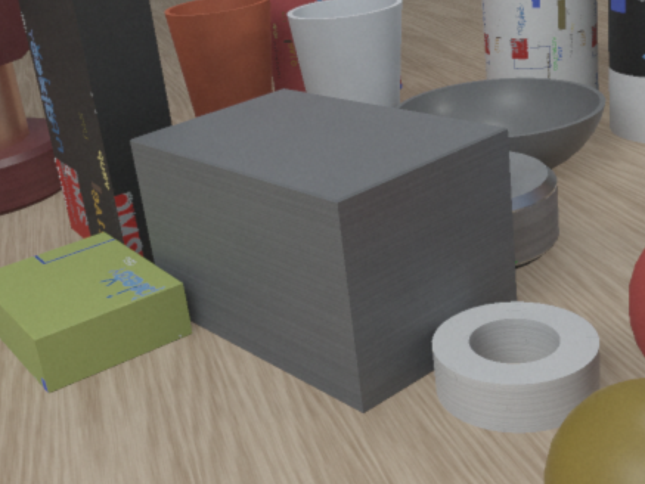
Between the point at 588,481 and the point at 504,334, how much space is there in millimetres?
131

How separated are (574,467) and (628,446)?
0.015m

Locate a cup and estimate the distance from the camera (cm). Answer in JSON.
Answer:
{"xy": [223, 49], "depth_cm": 62.8}

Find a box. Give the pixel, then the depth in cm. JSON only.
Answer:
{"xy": [92, 61], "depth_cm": 43.7}

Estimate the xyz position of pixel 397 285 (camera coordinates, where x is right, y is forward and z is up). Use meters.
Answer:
(0.027, 0.343, -0.015)

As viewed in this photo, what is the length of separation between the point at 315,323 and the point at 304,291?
0.042ft

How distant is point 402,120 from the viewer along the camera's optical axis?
38.8 cm

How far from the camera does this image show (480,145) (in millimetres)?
355

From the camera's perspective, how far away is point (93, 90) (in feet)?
1.448

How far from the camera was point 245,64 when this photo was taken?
63.8 centimetres

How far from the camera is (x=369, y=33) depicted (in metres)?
0.558

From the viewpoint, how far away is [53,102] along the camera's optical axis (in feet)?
1.651

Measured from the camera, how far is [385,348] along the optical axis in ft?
1.136

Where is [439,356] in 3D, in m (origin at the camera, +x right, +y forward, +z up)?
(0.041, 0.341, -0.040)

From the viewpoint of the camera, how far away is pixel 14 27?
1.909ft
